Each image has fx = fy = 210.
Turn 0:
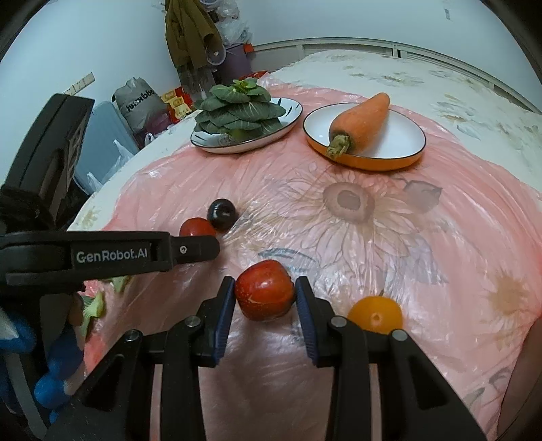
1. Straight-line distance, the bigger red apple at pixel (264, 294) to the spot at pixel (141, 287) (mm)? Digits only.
140
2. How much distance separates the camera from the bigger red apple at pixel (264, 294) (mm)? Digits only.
102
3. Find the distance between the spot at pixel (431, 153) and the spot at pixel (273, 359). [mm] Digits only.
289
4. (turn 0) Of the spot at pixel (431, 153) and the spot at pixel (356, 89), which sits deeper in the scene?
spot at pixel (356, 89)
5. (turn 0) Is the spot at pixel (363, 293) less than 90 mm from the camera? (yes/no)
No
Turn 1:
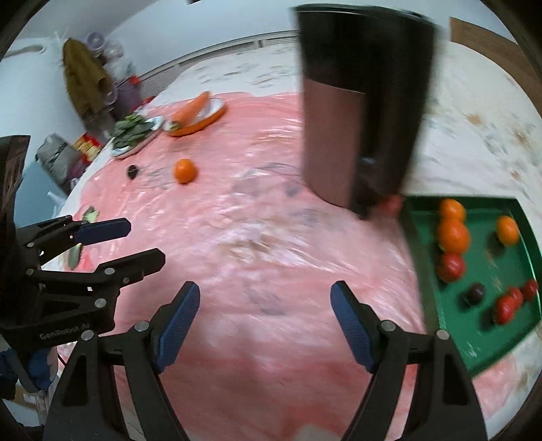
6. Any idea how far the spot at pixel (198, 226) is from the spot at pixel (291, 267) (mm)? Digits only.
131
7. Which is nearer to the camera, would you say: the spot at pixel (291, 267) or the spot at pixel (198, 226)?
spot at pixel (291, 267)
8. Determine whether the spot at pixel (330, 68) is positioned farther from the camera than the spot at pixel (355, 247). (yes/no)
No
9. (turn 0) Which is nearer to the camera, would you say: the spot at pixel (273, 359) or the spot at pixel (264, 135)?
spot at pixel (273, 359)
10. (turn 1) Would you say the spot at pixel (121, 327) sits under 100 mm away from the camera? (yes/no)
No
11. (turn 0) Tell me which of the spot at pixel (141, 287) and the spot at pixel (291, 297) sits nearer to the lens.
spot at pixel (291, 297)
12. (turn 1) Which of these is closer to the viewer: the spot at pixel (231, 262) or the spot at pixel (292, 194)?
spot at pixel (231, 262)
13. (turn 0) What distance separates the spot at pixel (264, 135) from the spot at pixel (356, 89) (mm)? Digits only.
280
